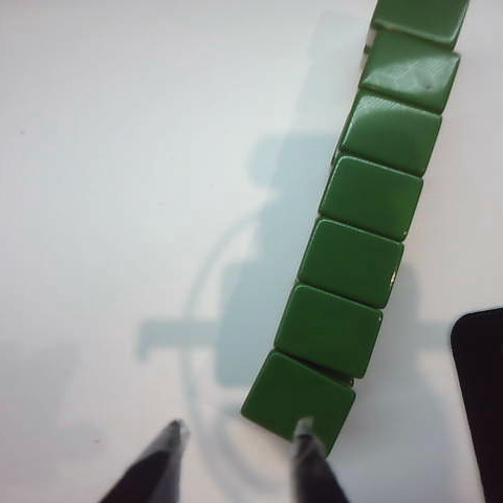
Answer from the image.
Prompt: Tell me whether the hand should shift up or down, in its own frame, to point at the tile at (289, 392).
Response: down

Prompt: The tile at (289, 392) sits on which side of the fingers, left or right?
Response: right

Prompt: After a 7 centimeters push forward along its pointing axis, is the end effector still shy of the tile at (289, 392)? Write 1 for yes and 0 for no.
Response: 1

